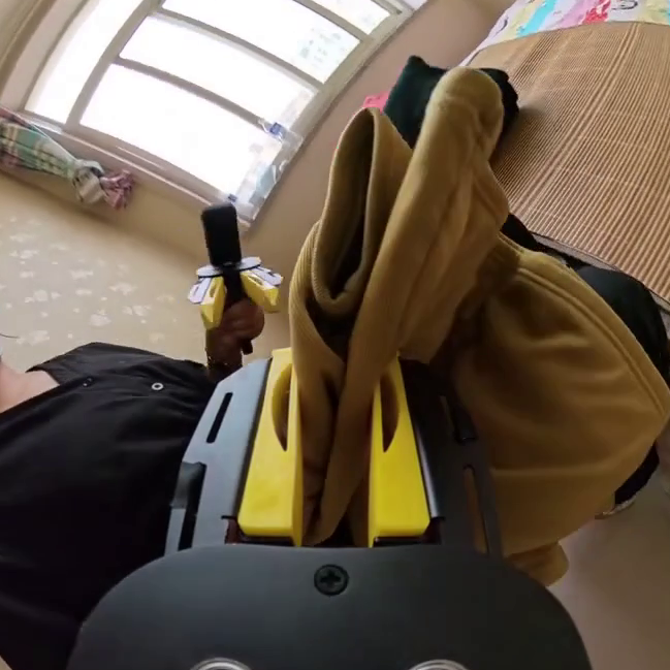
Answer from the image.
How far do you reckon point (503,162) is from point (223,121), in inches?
~56.4 inches
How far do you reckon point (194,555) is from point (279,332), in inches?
~56.4 inches
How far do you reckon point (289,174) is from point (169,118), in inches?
~30.1 inches
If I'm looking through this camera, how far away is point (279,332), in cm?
~145.2 centimetres
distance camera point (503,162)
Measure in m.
~0.473 metres
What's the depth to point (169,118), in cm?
~115.9 centimetres
